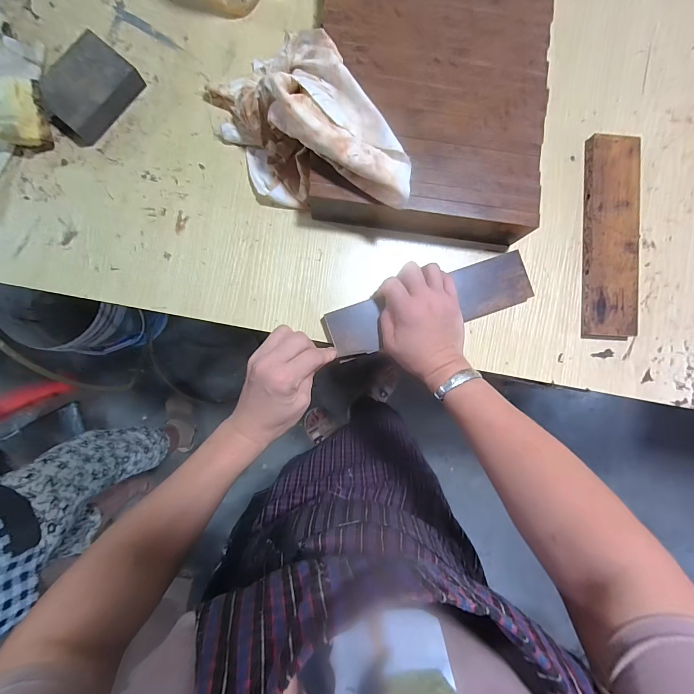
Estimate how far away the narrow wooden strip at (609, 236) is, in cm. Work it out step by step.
Edges: (612, 134), (609, 339)
True size ≈ 25.6 cm
Size in pixels = √((612 - 609)² + (339 - 134)²) = 205 px
Focal length ≈ 340 px
Depth = focal length × true size / size in pixels = 340 × 25.6 / 205 = 42.5 cm
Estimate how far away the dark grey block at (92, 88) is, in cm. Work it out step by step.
Edges: (117, 52), (52, 124)
True size ≈ 10.9 cm
Size in pixels = √((117 - 52)² + (124 - 52)²) = 97 px
Depth = focal length × true size / size in pixels = 340 × 10.9 / 97 = 38.2 cm
